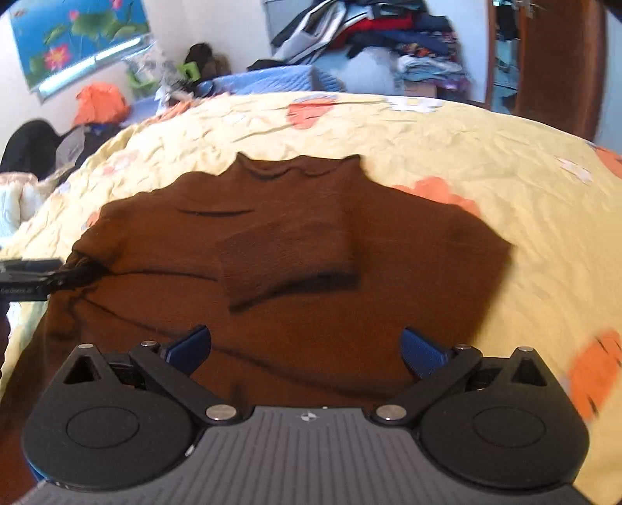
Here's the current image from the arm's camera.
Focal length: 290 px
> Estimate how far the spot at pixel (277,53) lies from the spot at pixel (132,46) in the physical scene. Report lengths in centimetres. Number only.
128.9
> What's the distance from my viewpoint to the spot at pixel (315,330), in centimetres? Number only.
17.6
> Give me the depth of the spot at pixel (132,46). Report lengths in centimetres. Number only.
158.8
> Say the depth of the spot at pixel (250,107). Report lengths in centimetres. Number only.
54.5
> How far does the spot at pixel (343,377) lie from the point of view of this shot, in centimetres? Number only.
14.9
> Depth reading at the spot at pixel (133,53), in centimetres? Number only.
162.0
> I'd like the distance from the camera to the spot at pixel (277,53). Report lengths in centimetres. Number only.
176.0
